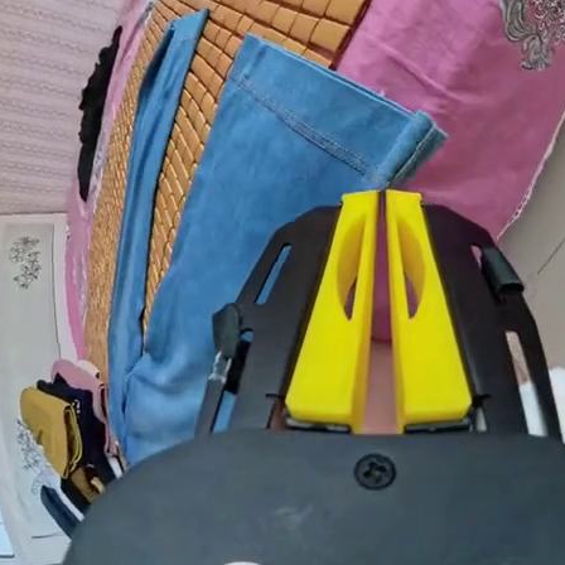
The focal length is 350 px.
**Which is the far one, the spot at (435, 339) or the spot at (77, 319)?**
the spot at (77, 319)

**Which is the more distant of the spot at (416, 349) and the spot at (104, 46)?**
the spot at (104, 46)

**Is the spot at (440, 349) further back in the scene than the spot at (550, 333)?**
no

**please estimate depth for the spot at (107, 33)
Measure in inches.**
roughly 58.5 inches

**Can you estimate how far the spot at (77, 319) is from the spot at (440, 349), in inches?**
roughly 74.0 inches

